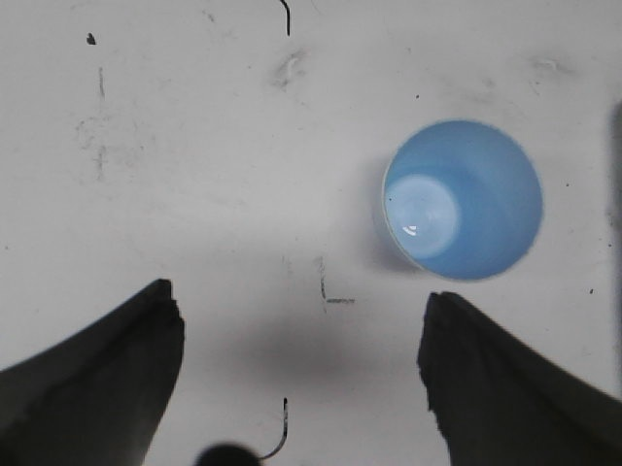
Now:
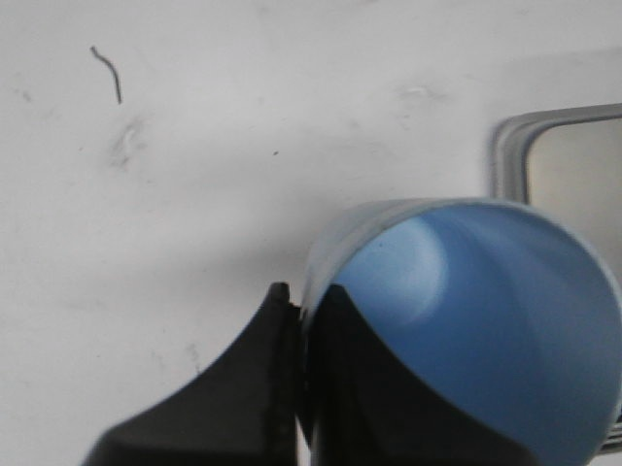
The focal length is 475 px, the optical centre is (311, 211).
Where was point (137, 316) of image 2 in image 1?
[273, 222]
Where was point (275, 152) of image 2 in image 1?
[416, 96]
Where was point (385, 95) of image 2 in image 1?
[519, 62]
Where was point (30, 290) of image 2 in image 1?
[182, 182]
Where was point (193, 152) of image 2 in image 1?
[345, 85]
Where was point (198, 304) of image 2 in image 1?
[330, 220]
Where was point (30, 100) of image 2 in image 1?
[214, 21]
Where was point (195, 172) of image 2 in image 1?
[344, 102]
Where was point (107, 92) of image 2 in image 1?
[280, 24]
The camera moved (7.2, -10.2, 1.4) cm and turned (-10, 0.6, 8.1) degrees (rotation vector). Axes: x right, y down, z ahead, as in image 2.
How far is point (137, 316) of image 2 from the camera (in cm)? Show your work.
Match in image 1: (273, 222)
Lens distortion: small
With the camera's turn undone = (273, 222) rotated by (10, -0.6, -8.1) degrees = (264, 144)
Shift in y = 144 − 316 = -172 px
Pixels from centre = 144 − 211 = -67 px
Depth = (focal length × move down − pixels from centre × move ahead) ÷ shift = (475 × (-10.2) − (-67) × 1.4) ÷ (-172) = (-4845 − (-93.8)) ÷ (-172) = -4751.2 ÷ (-172) = 27.6 cm
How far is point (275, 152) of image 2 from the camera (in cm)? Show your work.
Match in image 1: (416, 96)
Lens distortion: small
With the camera's turn undone = (416, 96) rotated by (10, -0.6, -8.1) degrees = (393, -11)
Shift in y = -11 − 152 = -163 px
Pixels from centre = -11 − 211 = -222 px
Depth = (focal length × move down − pixels from centre × move ahead) ÷ shift = (475 × (-10.2) − (-222) × 1.4) ÷ (-163) = (-4845 − (-310.8)) ÷ (-163) = -4534.2 ÷ (-163) = 27.8 cm
